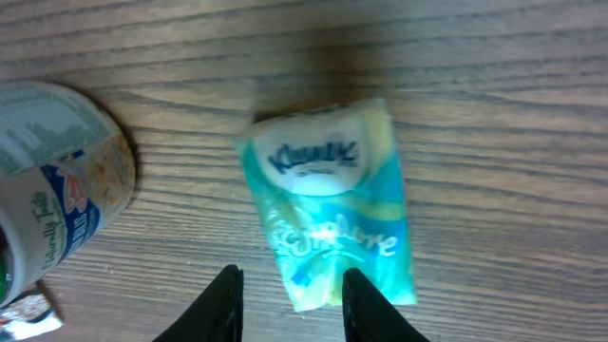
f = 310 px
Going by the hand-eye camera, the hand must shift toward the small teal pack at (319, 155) up.
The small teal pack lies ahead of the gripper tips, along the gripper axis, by 1.7 cm.
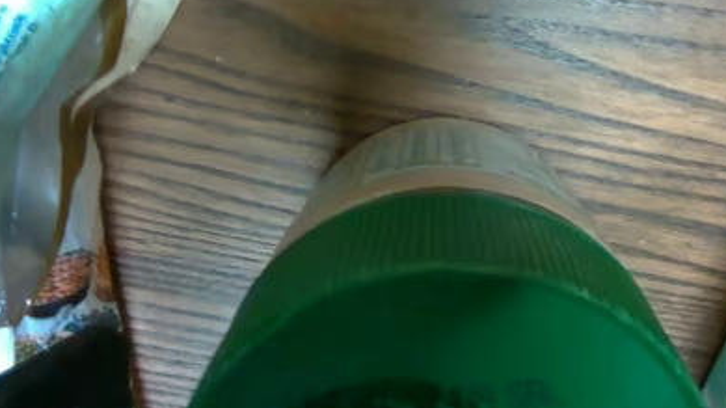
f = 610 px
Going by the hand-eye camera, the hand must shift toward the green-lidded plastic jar up.
